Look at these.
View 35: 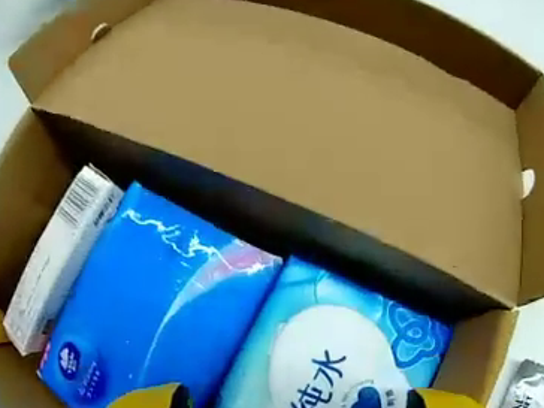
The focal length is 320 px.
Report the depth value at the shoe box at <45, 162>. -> 17.4cm
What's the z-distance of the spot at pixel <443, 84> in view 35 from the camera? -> 16.7cm
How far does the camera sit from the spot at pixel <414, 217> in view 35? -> 11.7cm
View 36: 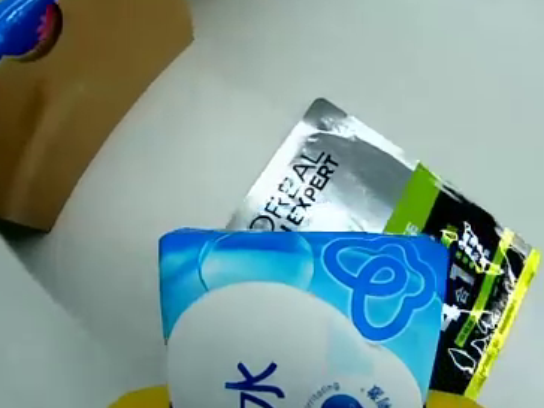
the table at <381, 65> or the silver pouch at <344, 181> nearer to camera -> the silver pouch
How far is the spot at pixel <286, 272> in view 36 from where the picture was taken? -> 7.0cm
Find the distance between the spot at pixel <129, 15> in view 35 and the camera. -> 19.6cm
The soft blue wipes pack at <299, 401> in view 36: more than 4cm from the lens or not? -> yes
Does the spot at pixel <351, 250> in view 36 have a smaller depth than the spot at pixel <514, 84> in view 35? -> yes
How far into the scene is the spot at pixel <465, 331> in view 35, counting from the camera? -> 12.0cm
